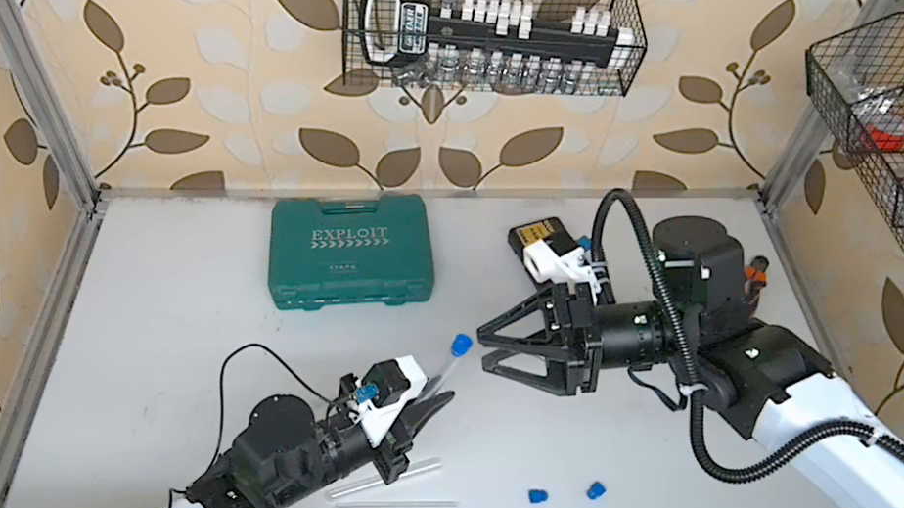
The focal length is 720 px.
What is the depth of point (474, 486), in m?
0.893
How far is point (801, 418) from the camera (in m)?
0.514
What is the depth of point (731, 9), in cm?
99.4
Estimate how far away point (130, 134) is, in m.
1.179
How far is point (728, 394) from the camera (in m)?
0.549
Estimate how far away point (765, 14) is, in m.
1.010
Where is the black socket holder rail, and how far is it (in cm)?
(397, 25), 86.4 cm
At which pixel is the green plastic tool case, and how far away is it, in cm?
(327, 250), 108.9 cm
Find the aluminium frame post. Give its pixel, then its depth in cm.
(22, 29), 102.0 cm
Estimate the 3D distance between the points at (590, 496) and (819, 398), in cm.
41.8
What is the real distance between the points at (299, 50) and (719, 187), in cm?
76.3
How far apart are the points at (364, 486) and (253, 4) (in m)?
0.663
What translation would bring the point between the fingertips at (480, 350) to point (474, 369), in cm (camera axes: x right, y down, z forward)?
-0.2, 2.1, 2.6
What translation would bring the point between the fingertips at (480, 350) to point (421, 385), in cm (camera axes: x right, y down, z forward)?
-5.6, 2.8, -2.3
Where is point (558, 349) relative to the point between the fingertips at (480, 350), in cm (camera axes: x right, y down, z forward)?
5.5, -0.9, -6.6
